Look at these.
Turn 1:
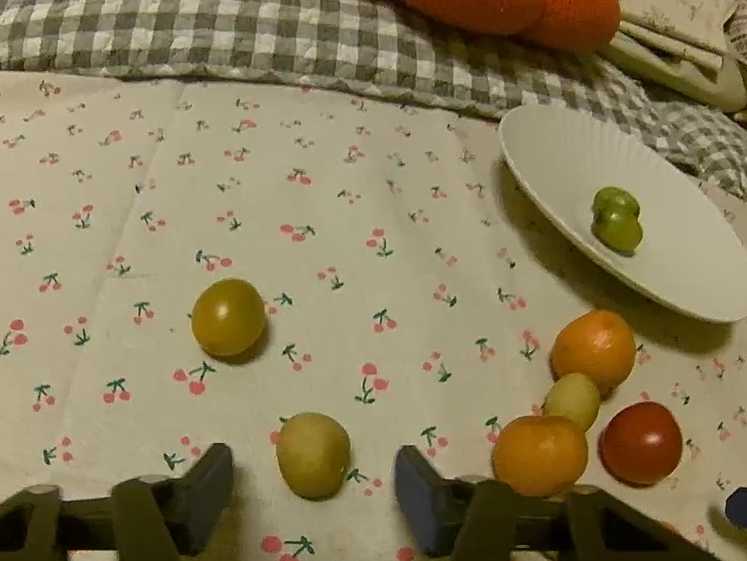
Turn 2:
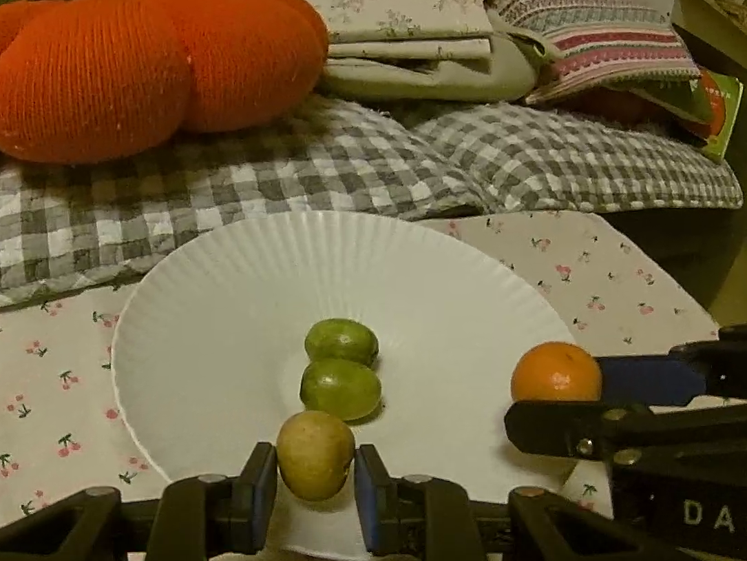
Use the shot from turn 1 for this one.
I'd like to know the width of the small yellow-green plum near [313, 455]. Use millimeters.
It's about 25 mm across.
